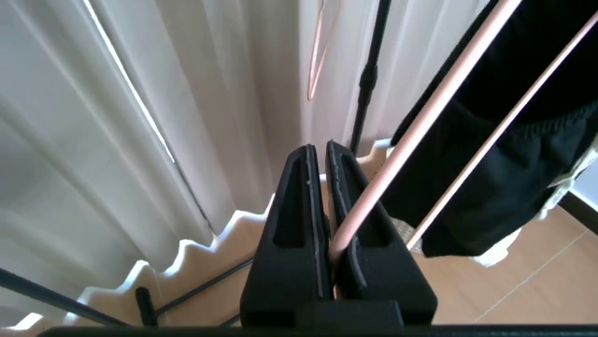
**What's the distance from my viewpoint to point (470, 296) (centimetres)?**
I'd estimate 121.3 centimetres.

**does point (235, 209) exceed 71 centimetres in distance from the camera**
yes

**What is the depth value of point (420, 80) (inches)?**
Its depth is about 49.2 inches.

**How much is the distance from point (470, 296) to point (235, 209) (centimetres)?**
Straight line: 100.5 centimetres.

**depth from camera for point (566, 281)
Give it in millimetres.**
1222 millimetres.

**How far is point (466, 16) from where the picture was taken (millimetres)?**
1104 millimetres, roughly.

